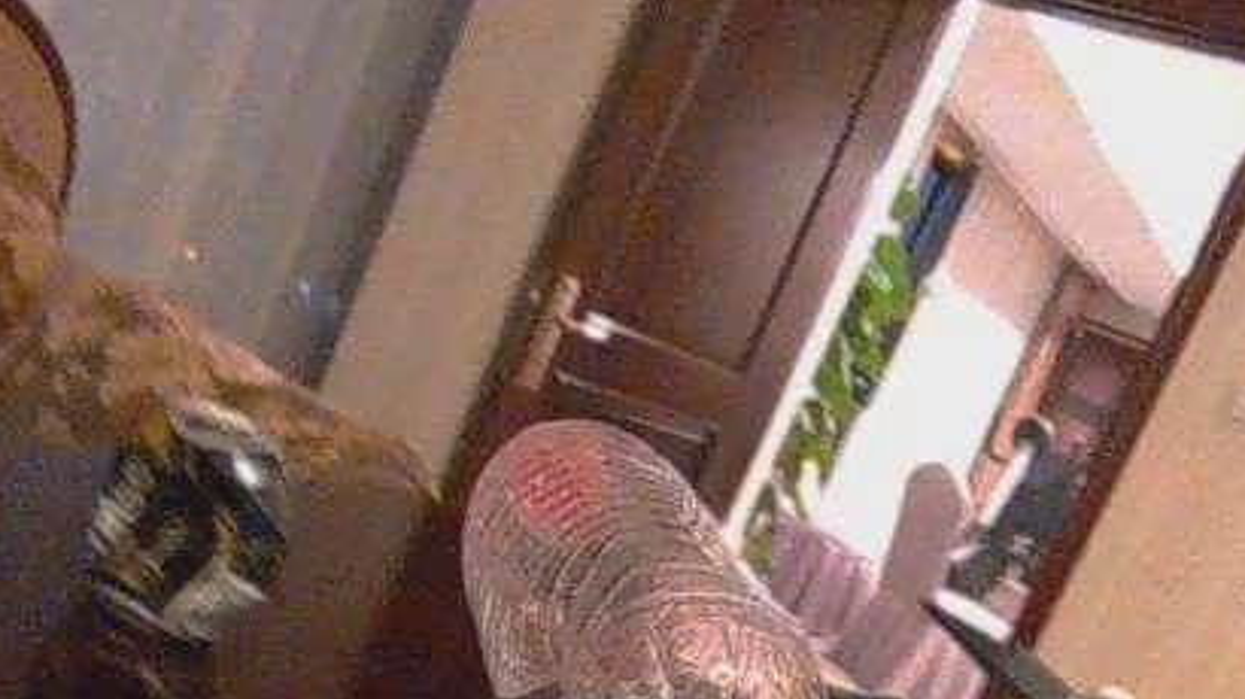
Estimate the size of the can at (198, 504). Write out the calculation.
Physical span: about 10.6 cm
Edges: (157, 629), (230, 410)
Apparent span = sqrt((230 - 157)^2 + (629 - 410)^2) = 231 px
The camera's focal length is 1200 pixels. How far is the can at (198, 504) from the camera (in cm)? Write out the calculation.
Distance = focal length * physical span / apparent span = 1200 * 10.6 / 231 = 55.1 cm
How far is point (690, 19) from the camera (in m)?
2.40
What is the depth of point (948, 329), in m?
3.76
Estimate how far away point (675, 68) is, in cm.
242.3
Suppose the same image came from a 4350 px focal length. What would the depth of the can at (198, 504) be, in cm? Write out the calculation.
Distance = focal length * physical span / apparent span = 4350 * 10.6 / 231 = 199.6 cm
